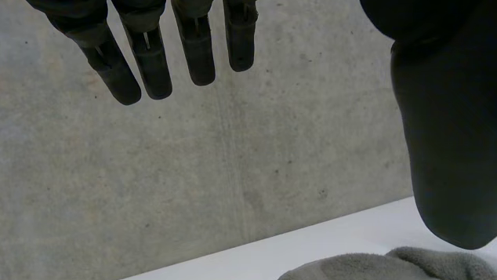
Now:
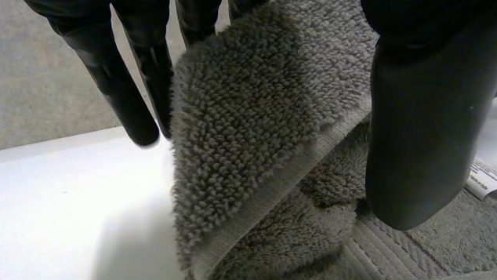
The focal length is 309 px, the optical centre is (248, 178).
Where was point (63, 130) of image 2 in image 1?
[100, 278]
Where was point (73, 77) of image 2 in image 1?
[113, 230]
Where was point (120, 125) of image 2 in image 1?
[153, 269]
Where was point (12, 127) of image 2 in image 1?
[54, 279]
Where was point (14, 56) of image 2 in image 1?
[64, 218]
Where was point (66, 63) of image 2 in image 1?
[108, 219]
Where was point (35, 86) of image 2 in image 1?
[79, 241]
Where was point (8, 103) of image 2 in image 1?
[53, 258]
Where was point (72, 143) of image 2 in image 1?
out of view
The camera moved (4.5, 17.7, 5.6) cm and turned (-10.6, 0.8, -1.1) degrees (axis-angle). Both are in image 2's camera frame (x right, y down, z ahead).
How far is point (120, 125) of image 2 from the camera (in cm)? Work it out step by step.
Match in image 1: (153, 269)
Lens distortion: small
With the camera's turn undone = (153, 269) rotated by (10.6, -0.8, 1.1) degrees = (151, 208)
Disparity in y = 208 - 125 = 83 px
Pixels from centre = 208 - 178 = 30 px
Depth = (focal length × move down - pixels from centre × move ahead) / disparity = (309 × 17.7 - 30 × 5.6) / 83 = (5469.3 - 168) / 83 = 5301.3 / 83 = 63.9 cm
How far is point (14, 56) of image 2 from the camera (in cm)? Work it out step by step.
Match in image 1: (64, 218)
Lens distortion: small
With the camera's turn undone = (64, 218) rotated by (10.6, -0.8, 1.1) degrees = (59, 157)
Disparity in y = 157 - 56 = 101 px
Pixels from centre = 157 - 178 = -21 px
Depth = (focal length × move down - pixels from centre × move ahead) / disparity = (309 × 17.7 - (-21) × 5.6) / 101 = (5469.3 - (-117.6)) / 101 = 5586.9 / 101 = 55.3 cm
